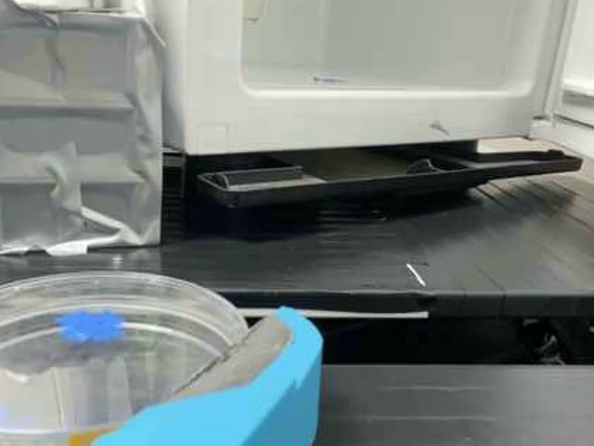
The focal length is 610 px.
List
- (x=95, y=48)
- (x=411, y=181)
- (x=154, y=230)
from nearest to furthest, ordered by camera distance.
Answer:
(x=95, y=48)
(x=154, y=230)
(x=411, y=181)

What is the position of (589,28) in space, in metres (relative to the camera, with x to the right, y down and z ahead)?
(0.200, -0.133, 0.445)

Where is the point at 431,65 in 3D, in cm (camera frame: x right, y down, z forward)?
(12.1, -14.2, 57.4)

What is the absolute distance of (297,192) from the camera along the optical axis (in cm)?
34.1

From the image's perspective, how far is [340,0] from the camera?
26.27 inches

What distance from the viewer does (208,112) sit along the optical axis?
0.34 m

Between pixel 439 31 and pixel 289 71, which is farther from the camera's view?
pixel 289 71

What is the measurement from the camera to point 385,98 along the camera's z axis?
413 mm

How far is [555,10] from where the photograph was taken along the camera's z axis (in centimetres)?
48.0

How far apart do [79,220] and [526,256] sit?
234mm

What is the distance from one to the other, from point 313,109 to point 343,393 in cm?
22.7

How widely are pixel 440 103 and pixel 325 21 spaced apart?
0.928 feet

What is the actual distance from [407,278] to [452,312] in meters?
0.03

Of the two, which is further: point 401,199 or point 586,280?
point 401,199

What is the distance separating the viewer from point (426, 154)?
18.49 inches

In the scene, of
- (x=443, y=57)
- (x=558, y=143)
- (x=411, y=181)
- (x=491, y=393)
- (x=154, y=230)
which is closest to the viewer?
(x=491, y=393)

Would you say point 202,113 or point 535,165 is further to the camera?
point 535,165

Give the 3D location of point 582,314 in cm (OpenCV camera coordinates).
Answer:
(13.1, 4.2, 28.7)

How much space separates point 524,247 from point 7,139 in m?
0.27

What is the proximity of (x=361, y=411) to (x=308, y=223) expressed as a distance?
0.20 meters

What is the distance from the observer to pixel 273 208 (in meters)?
0.40

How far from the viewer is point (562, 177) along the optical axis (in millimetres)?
535

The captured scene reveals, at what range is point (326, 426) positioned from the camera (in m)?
0.17
